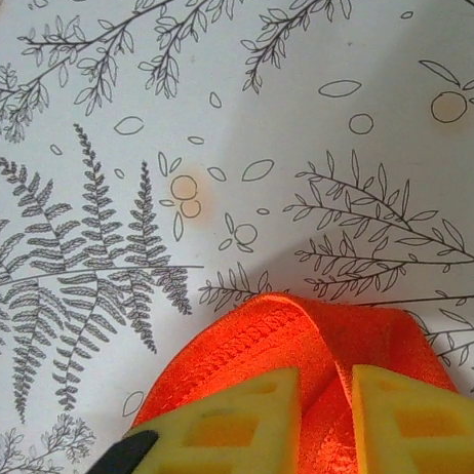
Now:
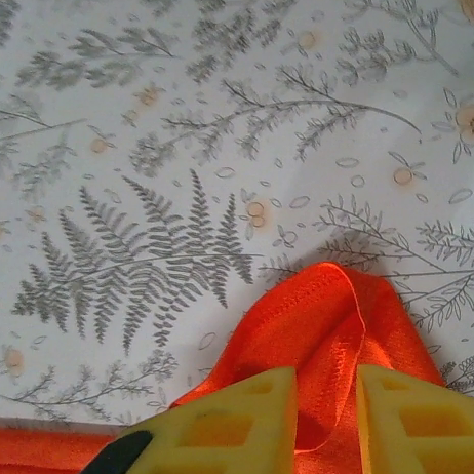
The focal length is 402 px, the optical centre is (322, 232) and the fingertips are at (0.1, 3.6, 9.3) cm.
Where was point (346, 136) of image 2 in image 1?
[334, 37]
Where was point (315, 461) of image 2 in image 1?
out of view
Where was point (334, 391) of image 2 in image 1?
out of view
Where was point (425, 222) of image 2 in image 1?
out of view
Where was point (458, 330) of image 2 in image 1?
out of view
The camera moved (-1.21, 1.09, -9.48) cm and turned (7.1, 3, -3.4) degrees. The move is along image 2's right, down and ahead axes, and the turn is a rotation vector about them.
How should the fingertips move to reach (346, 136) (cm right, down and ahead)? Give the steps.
In image 1: (334, 37)
Lens distortion: small
With the camera's turn undone = (334, 37) rotated by (-7.1, -3, 3.4) degrees = (322, 96)
Shift in y = 96 − 136 = -40 px
Pixels from centre = 96 − 232 = -136 px
Depth = (focal length × move down − pixels from centre × move ahead) ÷ shift = (402 × 1.09 − (-136) × (-9.48)) ÷ (-40) = (438.18 − 1289.28) ÷ (-40) = -851.1 ÷ (-40) = 21.3 cm
Right of the camera = (x − centre x) × depth ÷ focal length = (346 − 322) × 21.3 ÷ 402 = 1.3 cm
Down from the camera = (y − centre y) × depth ÷ focal length = (136 − 232) × 21.3 ÷ 402 = -5.1 cm
From the fingertips = (right, down, depth) − fingertips = (1.3, -5.1, 21.3) − (0.1, 3.6, 9.3) = (1.2, -8.7, 12.0) cm
Between the fingers? no
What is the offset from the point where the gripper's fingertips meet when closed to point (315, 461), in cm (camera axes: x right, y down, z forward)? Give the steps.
In image 1: out of view, so can't triangulate
Depth ≈ 18.6 cm
Right of the camera = (x − centre x) × depth ÷ focal length = (315 − 322) × 18.6 ÷ 402 = -0.3 cm
Down from the camera = (y − centre y) × depth ÷ focal length = (461 − 232) × 18.6 ÷ 402 = 10.6 cm
From the fingertips = (right, down, depth) − fingertips = (-0.3, 10.6, 18.6) − (0.1, 3.6, 9.3) = (-0.4, 7.0, 9.3) cm
Between the fingers? no
